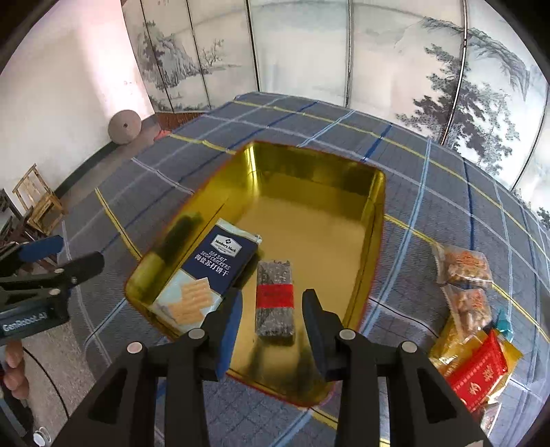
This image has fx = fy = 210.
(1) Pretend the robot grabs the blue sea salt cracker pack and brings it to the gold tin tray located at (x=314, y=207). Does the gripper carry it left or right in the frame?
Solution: right
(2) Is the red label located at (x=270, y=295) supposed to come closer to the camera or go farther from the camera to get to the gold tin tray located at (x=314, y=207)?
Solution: farther
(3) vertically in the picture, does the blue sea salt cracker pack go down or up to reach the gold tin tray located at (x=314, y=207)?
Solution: up
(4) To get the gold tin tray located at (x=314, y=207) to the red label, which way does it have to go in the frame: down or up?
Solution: down
